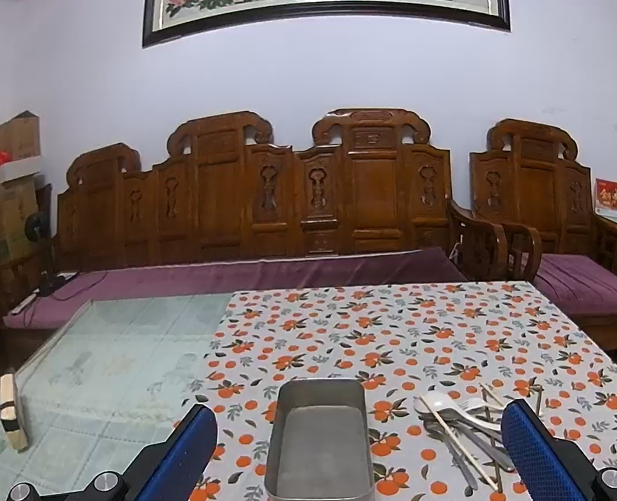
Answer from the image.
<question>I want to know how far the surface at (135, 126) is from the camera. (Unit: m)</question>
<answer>Approximately 1.62 m.</answer>
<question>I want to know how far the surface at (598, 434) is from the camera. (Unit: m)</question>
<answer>Approximately 0.34 m.</answer>
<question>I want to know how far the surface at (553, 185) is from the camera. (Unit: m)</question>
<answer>Approximately 1.43 m.</answer>
